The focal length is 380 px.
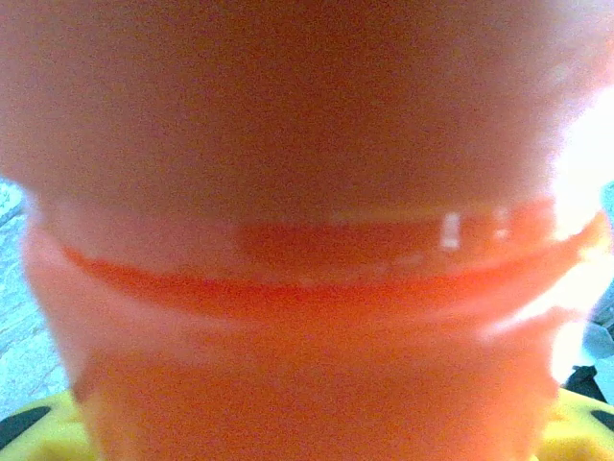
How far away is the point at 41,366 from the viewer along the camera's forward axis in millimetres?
376

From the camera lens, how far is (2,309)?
40.5cm

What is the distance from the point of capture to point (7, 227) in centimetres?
47.5
